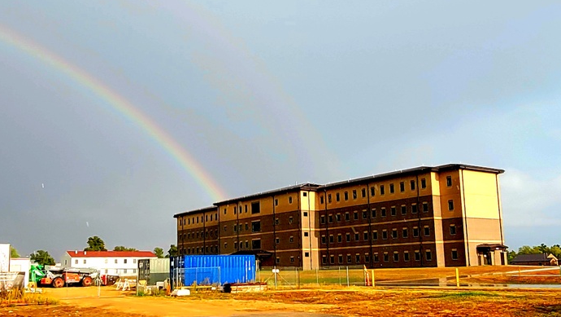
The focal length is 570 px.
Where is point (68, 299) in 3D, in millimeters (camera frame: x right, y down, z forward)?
(-15725, 10450, 41446)

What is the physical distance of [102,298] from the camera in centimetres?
4188

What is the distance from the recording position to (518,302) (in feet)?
91.4

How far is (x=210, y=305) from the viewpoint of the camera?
33.0 m

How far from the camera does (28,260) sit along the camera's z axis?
200ft

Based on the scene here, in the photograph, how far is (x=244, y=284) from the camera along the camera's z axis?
1863 inches

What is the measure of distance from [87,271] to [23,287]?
109ft

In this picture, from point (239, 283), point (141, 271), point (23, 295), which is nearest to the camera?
point (23, 295)

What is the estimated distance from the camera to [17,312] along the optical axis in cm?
2885

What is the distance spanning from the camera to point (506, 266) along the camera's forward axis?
71.9 meters

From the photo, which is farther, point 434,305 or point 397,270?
point 397,270

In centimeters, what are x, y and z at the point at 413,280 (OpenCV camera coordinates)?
(1316, 1213, 5676)

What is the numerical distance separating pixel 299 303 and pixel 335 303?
229 centimetres

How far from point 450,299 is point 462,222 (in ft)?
169

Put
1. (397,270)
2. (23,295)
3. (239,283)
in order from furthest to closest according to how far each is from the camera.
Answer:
(397,270) > (239,283) > (23,295)

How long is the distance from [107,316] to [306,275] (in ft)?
117

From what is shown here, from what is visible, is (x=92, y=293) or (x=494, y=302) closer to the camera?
(x=494, y=302)

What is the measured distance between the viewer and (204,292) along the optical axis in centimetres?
4838

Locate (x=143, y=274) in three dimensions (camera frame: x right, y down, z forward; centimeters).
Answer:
(-1481, 1249, 6070)

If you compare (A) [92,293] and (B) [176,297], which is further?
(A) [92,293]

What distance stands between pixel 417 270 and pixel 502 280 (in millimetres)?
23383

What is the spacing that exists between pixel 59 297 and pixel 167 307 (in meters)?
17.5

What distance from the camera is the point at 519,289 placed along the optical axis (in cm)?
3822
